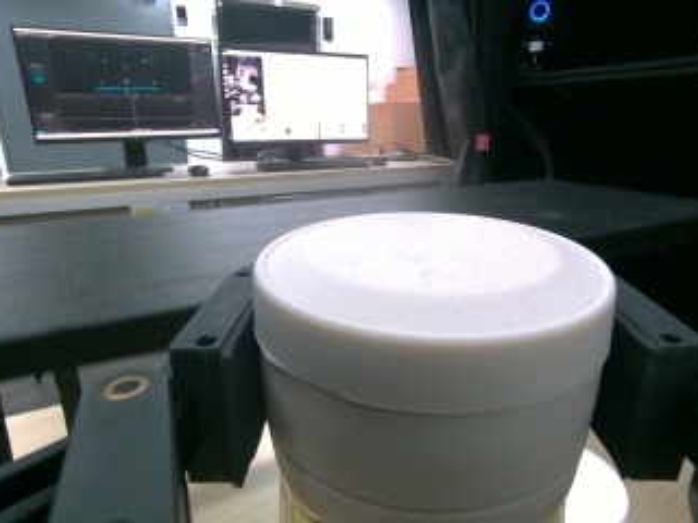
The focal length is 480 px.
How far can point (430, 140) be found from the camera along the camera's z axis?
2.187 metres

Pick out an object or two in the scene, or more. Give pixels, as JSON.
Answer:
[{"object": "matte white lid", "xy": [432, 262]}]

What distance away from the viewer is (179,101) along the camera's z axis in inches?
68.78

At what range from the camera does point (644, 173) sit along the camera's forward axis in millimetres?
1315

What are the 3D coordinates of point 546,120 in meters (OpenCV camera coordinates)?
(0.667, -0.475, 1.572)

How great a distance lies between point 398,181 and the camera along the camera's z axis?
186.5cm

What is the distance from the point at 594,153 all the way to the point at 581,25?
14.93 inches

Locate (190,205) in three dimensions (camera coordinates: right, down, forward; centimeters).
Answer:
(-49.7, -17.5, 152.1)

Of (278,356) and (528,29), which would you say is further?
(528,29)

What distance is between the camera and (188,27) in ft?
10.690

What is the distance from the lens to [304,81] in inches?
73.80

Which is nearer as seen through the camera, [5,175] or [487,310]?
[487,310]

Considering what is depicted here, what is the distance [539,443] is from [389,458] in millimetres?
21

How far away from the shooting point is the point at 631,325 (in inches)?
2.91

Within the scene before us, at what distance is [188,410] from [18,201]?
1.478 m

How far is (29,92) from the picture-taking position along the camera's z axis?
1.533 m

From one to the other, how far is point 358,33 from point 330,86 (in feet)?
6.175

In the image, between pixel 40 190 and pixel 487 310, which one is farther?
pixel 40 190
